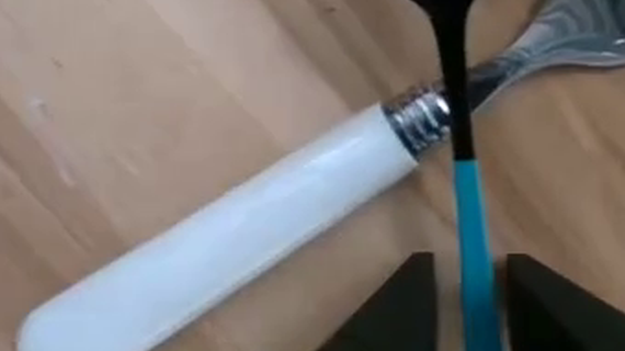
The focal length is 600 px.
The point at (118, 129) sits 114 millimetres from the camera.
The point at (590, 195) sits 93 millimetres from the camera.
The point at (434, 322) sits 85 millimetres from the camera.
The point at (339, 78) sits 102 millimetres from the camera.
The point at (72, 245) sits 120 millimetres from the camera.
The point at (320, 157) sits 99 millimetres from the camera.
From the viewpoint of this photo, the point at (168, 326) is 112 millimetres away.
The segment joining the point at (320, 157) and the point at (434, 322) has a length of 32 millimetres.
